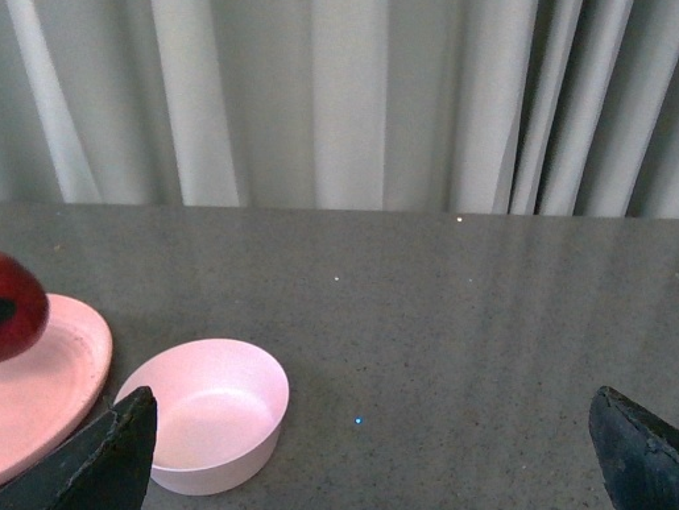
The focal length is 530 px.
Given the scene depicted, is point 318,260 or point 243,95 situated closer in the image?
point 318,260

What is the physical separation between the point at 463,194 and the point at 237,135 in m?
0.32

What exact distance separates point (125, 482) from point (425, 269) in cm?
54.4

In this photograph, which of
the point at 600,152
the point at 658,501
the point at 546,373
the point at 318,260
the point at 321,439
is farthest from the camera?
the point at 600,152

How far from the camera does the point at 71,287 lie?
0.58 meters

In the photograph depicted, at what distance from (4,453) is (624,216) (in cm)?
76.8

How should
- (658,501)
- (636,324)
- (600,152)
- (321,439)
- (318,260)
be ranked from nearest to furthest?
1. (658,501)
2. (321,439)
3. (636,324)
4. (318,260)
5. (600,152)

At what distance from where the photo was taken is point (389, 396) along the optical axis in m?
0.43

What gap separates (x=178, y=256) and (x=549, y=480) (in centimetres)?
47.0

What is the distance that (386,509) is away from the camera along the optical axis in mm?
338

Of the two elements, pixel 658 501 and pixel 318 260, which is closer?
pixel 658 501

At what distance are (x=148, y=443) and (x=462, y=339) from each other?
1.412 ft

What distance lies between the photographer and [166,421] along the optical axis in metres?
0.40

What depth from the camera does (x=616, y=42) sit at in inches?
23.12

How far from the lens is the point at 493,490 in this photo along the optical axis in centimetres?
35.0

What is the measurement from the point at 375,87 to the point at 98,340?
0.43m

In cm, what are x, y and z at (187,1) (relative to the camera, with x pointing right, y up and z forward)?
(-17.6, 29.3, 61.8)

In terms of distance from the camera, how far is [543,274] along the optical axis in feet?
1.97

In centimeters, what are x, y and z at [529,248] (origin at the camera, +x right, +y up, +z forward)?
(23.6, 0.8, 65.8)

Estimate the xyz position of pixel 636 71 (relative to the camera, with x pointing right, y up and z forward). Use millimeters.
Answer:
(341, 211, 618)

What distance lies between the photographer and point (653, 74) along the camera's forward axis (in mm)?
609

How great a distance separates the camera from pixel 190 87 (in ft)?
2.21
